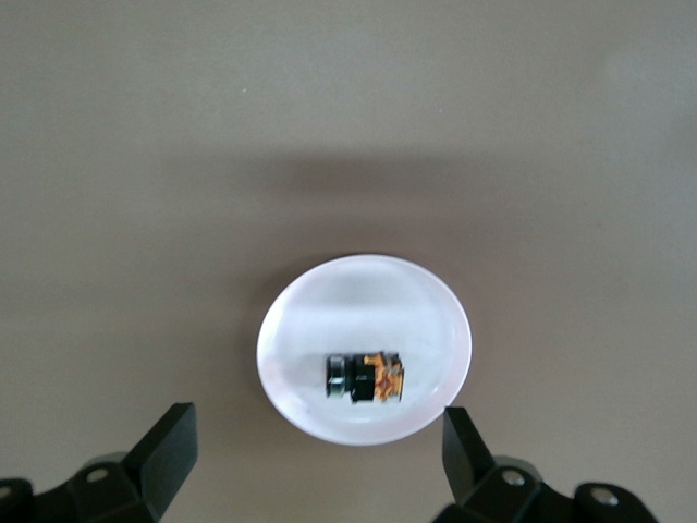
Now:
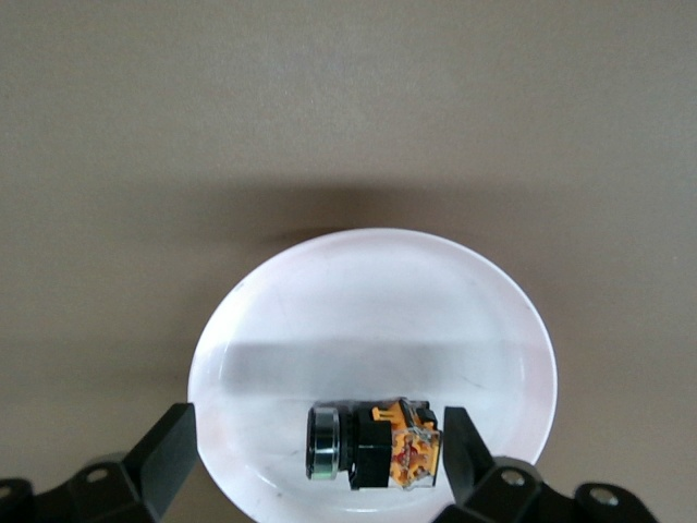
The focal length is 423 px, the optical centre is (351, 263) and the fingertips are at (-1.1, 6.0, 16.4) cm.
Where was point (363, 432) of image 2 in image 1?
[358, 370]
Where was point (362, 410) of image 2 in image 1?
[357, 358]
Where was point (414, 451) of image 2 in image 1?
[388, 381]
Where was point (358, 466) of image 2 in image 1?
[356, 390]
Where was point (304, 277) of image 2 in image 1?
[322, 280]
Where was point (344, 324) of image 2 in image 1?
[347, 307]
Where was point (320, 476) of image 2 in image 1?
[334, 396]
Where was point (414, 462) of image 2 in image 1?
[388, 387]
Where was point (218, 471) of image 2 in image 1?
[273, 395]
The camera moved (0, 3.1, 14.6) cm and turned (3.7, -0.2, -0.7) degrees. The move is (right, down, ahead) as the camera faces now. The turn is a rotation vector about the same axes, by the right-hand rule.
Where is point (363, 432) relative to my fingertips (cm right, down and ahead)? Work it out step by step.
Same point in image 1: (358, 370)
Lens distortion: small
With the camera's turn undone = (358, 370) rotated by (-3.7, 0.2, 0.7) degrees = (358, 400)
Disparity in y = 400 - 432 = -32 px
Pixels from centre = 400 - 263 = 137 px
Depth = (focal length * move down - pixels from centre * move ahead) / disparity = (423 * 3.1 - 137 * 14.6) / (-32) = (1311.3 - 2000.2) / (-32) = -688.9 / (-32) = 21.5 cm
Right of the camera = (x - centre x) * depth / focal length = (363 - 351) * 21.5 / 423 = 0.6 cm
Down from the camera = (y - centre y) * depth / focal length = (432 - 263) * 21.5 / 423 = 8.6 cm
From the fingertips = (right, down, depth) - fingertips = (0.6, 8.6, 21.5) - (-1.1, 6.0, 16.4) = (1.7, 2.6, 5.1) cm
Between the fingers? no
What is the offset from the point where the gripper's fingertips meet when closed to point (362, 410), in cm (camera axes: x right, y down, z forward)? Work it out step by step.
Same point in image 1: (357, 358)
Lens distortion: small
With the camera's turn undone = (357, 358) rotated by (-3.7, 0.2, 0.7) degrees = (357, 387)
Disparity in y = 387 - 410 = -23 px
Pixels from centre = 387 - 263 = 124 px
Depth = (focal length * move down - pixels from centre * move ahead) / disparity = (423 * 3.1 - 124 * 14.6) / (-23) = (1311.3 - 1810.4) / (-23) = -499.1 / (-23) = 21.7 cm
Right of the camera = (x - centre x) * depth / focal length = (362 - 351) * 21.7 / 423 = 0.6 cm
Down from the camera = (y - centre y) * depth / focal length = (410 - 263) * 21.7 / 423 = 7.5 cm
From the fingertips = (right, down, depth) - fingertips = (0.6, 7.5, 21.7) - (-1.1, 6.0, 16.4) = (1.7, 1.5, 5.3) cm
Between the fingers? no
